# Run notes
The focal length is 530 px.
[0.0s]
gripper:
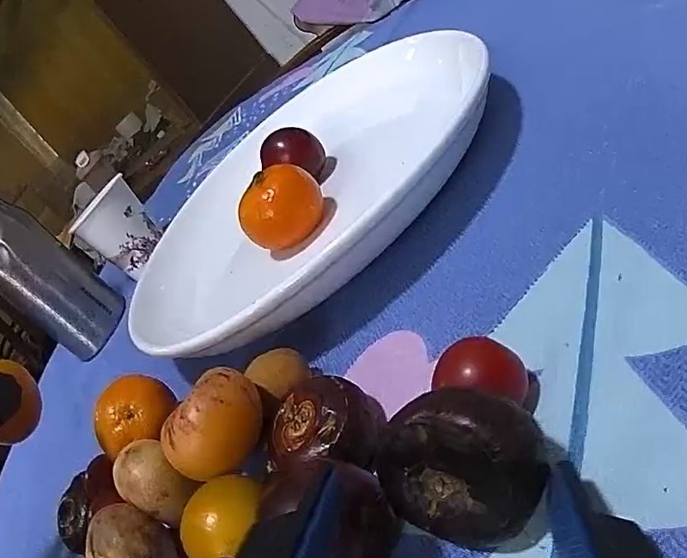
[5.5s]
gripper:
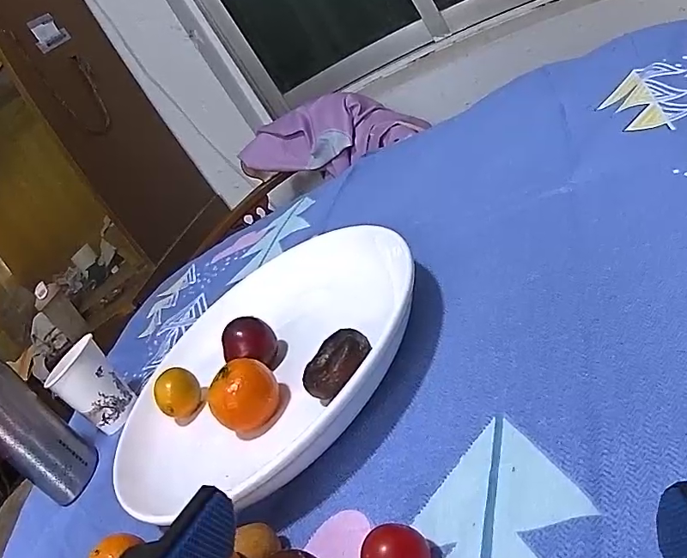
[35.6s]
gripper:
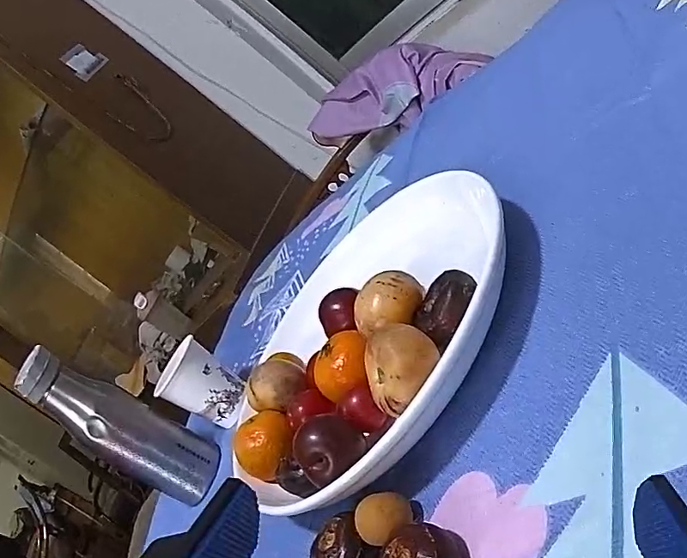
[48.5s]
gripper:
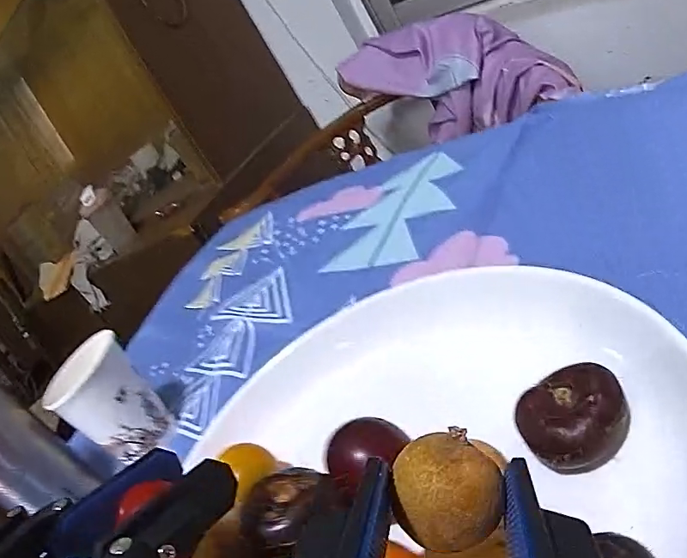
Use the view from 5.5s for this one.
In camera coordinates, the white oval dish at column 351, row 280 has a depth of 38.4 centimeters.
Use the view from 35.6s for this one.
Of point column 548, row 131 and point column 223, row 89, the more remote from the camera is point column 223, row 89.
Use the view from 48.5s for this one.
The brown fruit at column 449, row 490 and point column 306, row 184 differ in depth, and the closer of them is the brown fruit at column 449, row 490.
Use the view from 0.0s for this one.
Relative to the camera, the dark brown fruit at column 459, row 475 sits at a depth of 11.0 centimeters.
